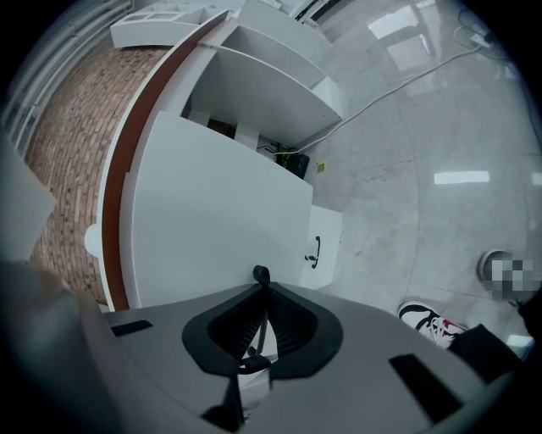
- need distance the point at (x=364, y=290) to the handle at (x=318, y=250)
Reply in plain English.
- ~0.261 m
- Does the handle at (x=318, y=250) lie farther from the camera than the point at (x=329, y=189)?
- no
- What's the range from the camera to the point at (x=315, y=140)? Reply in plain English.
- Around 0.703 m.
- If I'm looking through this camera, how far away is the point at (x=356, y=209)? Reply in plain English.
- Somewhere near 0.481 m.
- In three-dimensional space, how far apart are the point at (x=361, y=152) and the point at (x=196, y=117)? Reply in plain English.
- Around 0.892 m, point to point.
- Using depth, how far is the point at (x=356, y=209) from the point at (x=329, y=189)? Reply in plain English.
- ~0.182 m
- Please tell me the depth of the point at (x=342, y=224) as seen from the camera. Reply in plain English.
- Estimated at 0.531 m.
